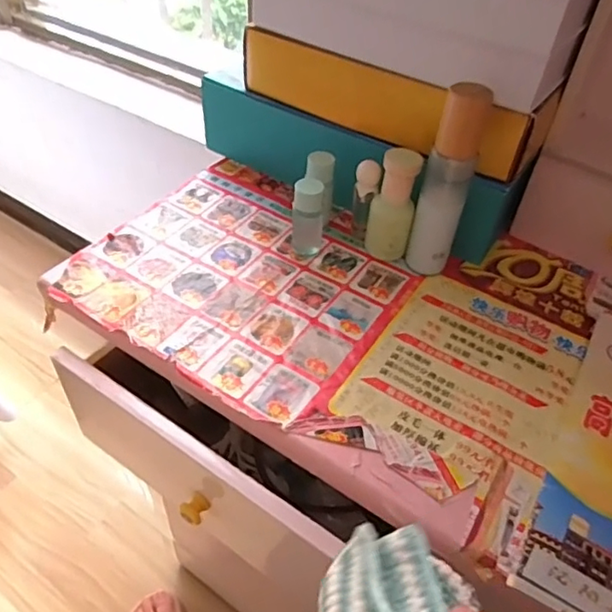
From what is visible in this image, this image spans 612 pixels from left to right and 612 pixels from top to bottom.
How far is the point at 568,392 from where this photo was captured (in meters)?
0.466

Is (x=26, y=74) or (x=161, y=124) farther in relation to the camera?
(x=26, y=74)

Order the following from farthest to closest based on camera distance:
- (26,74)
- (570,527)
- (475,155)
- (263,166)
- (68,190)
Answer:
(68,190) → (26,74) → (263,166) → (475,155) → (570,527)

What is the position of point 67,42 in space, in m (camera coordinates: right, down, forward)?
(-0.557, -0.615, 1.318)

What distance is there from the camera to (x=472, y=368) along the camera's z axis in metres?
0.476

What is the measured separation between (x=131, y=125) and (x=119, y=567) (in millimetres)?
863

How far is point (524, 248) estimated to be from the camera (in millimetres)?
610

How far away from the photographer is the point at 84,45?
1.307 m

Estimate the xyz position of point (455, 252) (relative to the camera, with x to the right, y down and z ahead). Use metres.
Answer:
(0.154, -0.056, 0.581)

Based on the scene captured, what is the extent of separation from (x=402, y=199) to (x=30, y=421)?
3.379 feet

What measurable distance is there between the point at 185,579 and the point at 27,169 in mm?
1145

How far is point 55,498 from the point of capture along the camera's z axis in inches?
44.25

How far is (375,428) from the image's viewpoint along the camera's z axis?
425 millimetres

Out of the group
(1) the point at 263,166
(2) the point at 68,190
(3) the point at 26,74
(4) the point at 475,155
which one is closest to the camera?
(4) the point at 475,155

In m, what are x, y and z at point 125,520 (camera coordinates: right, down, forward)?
(-0.348, 0.413, 1.088)

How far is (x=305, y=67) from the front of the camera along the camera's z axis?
1.939ft

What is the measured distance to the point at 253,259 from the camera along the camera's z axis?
558 mm

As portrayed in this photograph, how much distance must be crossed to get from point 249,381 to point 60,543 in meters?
0.830

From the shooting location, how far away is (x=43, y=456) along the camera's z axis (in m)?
1.180

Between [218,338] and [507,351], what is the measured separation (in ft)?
0.826

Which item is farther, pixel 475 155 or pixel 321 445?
pixel 475 155

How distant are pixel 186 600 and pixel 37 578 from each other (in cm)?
27.2

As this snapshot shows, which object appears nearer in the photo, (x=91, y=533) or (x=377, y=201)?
(x=377, y=201)
